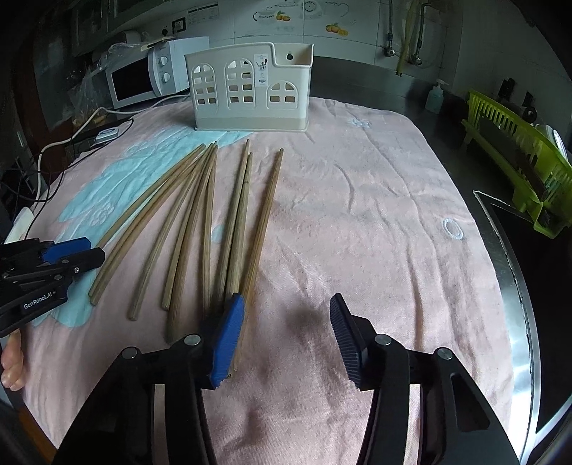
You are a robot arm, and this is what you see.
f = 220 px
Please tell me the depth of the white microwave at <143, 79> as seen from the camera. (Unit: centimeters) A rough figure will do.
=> 57
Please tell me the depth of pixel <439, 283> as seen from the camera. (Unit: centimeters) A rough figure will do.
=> 15
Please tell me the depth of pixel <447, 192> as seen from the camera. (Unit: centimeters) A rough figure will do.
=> 23
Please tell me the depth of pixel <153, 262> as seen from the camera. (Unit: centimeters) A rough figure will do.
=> 15
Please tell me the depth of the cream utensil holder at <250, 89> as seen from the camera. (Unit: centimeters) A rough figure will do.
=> 26
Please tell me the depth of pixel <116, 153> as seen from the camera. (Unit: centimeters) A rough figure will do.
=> 30
